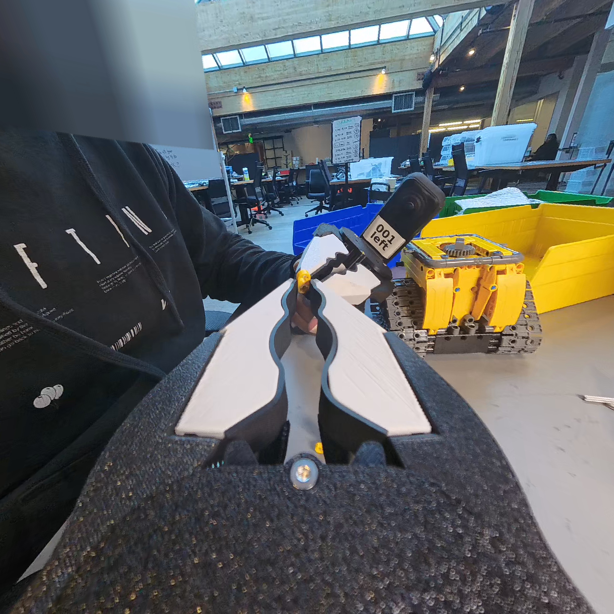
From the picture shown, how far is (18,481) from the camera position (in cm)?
16.9

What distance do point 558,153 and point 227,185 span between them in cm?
570.0

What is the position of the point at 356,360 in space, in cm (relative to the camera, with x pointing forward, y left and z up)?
(8.3, -1.6, -1.7)

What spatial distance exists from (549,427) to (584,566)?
0.308ft

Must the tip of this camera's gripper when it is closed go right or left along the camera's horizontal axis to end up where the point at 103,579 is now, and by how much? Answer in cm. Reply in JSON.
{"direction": "left", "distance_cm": 3.1}

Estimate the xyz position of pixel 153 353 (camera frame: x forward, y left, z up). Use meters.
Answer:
(0.264, 0.157, -0.047)

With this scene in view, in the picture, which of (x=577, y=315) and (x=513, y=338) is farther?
(x=577, y=315)

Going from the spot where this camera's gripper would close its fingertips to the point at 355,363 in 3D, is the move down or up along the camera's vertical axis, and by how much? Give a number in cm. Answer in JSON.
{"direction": "down", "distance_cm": 3.2}

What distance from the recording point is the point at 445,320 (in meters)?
0.254

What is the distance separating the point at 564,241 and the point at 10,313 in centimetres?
76.2

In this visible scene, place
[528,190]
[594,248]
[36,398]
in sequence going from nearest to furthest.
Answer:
1. [36,398]
2. [594,248]
3. [528,190]

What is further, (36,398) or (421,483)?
(36,398)

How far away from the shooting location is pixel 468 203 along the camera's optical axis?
0.658 m

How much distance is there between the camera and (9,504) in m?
0.159

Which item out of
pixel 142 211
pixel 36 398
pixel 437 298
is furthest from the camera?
pixel 142 211

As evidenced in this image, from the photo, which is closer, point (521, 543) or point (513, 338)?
point (521, 543)

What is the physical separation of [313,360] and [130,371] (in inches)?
7.18

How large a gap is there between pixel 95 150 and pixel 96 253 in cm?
11.3

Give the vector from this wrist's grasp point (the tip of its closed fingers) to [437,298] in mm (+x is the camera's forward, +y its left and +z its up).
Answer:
(94, -125, -7)

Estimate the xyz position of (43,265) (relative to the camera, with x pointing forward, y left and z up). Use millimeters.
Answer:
(185, 189, 29)

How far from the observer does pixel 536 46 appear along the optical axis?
468.3cm

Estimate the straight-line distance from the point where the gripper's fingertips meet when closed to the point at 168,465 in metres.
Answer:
0.112

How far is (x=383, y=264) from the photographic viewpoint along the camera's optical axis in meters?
0.271

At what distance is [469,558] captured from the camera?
0.041 meters

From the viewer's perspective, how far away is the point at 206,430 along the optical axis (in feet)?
0.208

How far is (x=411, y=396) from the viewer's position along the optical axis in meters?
0.072

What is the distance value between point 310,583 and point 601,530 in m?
0.221
